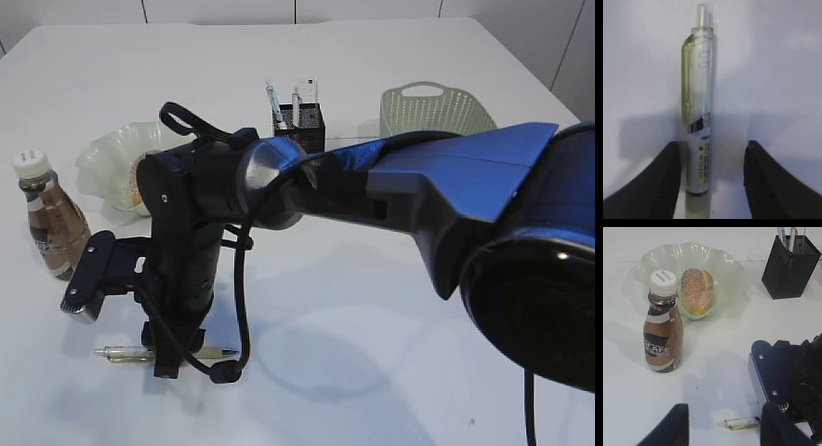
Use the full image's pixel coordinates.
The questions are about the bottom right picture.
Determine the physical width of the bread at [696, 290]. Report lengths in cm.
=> 6.1
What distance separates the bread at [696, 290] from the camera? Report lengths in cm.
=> 49.3
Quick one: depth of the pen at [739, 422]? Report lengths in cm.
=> 40.1
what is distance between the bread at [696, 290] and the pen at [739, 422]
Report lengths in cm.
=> 24.4
